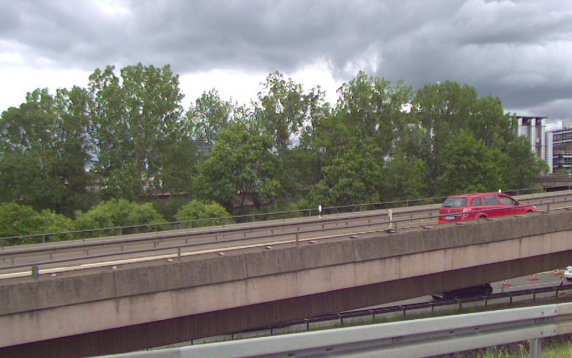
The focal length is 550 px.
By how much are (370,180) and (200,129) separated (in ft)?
77.5

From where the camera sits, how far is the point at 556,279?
35.9 metres

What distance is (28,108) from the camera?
6088cm

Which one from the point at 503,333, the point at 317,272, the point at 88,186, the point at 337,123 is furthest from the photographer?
the point at 337,123

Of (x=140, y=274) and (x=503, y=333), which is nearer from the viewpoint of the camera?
(x=503, y=333)

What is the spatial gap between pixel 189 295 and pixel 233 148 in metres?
49.9

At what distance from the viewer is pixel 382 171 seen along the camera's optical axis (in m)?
73.6

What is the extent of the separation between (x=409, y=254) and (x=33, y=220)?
4596 centimetres

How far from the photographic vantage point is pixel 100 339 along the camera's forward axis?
1535 centimetres

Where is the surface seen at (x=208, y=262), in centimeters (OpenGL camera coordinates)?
(-177, -184, -1253)

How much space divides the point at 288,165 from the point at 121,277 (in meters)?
62.4

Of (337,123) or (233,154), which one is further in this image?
(337,123)

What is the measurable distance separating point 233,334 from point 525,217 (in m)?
14.7

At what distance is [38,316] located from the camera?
436 inches

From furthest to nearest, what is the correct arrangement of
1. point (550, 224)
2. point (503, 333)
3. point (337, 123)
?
1. point (337, 123)
2. point (550, 224)
3. point (503, 333)

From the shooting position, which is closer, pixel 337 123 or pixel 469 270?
pixel 469 270

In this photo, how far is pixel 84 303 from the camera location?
37.5ft

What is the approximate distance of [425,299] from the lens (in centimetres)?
3086

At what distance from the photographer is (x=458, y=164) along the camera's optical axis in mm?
69532

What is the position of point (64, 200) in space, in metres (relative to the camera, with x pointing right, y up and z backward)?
(-26.78, -2.56, -67.07)

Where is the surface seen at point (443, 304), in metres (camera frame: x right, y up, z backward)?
(9.12, -6.95, -31.32)

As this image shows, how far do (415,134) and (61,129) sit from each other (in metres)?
45.5

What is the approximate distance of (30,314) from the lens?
11.0m
